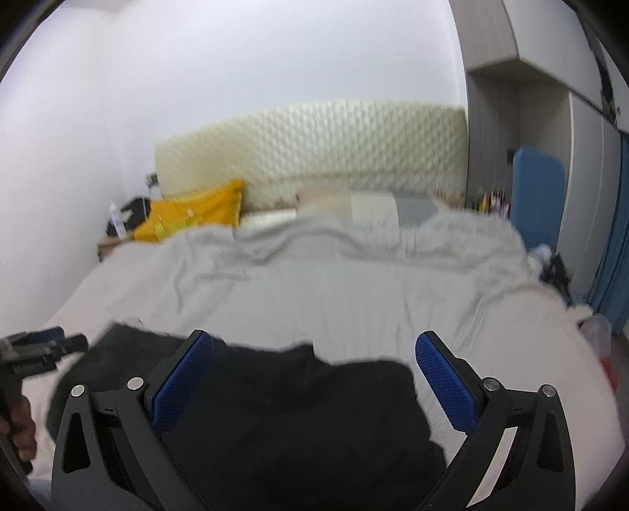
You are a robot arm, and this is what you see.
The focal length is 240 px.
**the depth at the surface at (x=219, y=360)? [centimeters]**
22.4 centimeters.

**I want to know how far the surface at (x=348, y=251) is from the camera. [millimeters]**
688 millimeters.

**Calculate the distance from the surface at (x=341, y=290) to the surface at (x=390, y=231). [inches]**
11.7 inches.

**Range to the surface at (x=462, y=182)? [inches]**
41.3 inches.

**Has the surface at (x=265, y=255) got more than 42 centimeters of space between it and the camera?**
Yes.

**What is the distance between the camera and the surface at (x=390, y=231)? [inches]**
29.0 inches.

